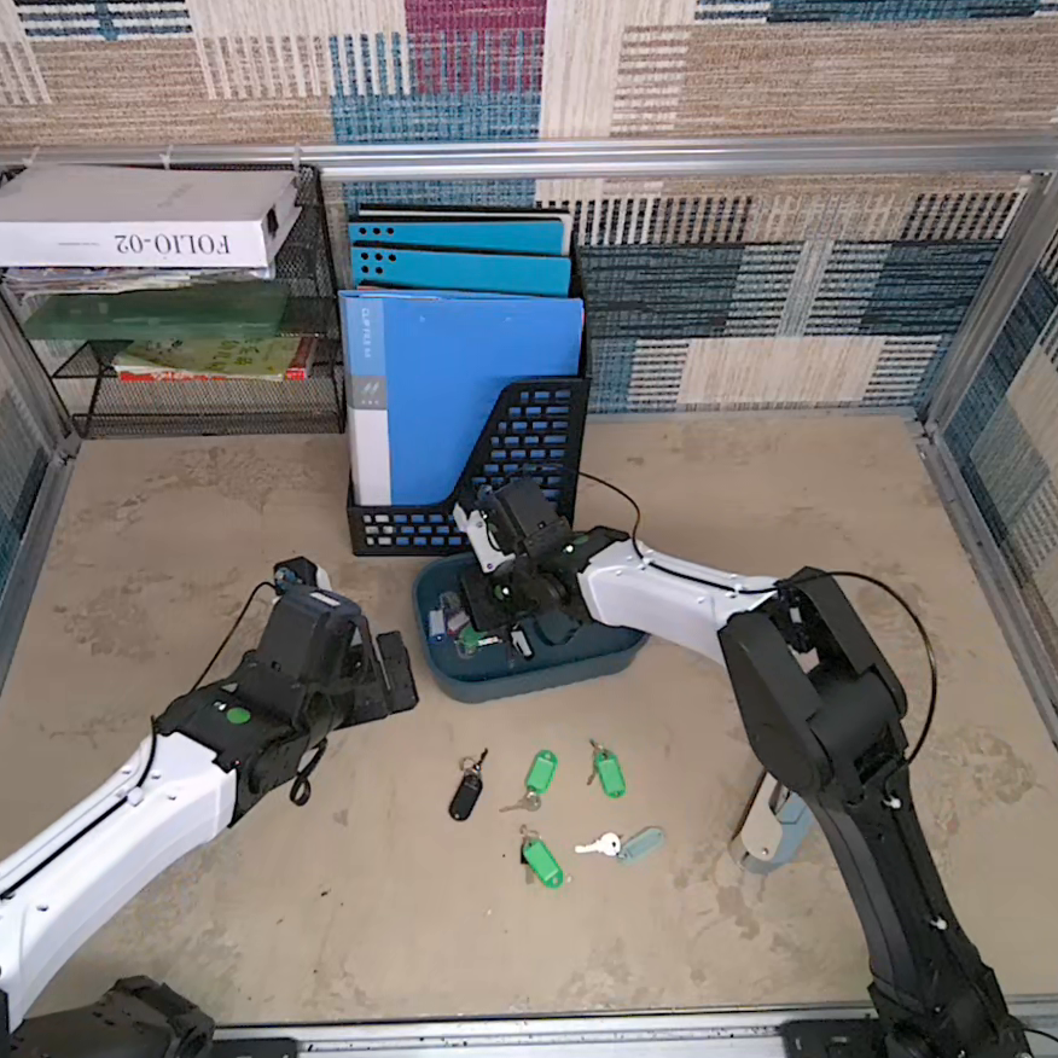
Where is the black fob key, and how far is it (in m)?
(466, 795), 0.913 m
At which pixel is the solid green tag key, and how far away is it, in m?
(539, 860), 0.866 m
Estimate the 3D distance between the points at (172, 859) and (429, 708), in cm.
43.6
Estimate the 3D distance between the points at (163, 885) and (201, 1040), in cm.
21.1
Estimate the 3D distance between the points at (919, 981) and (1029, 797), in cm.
35.1
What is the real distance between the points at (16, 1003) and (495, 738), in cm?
56.3
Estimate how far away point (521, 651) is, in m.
1.001
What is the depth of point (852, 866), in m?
0.643
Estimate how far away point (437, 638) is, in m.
1.018
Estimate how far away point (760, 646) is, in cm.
59.6
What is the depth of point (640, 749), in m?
0.934
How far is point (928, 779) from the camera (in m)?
0.925
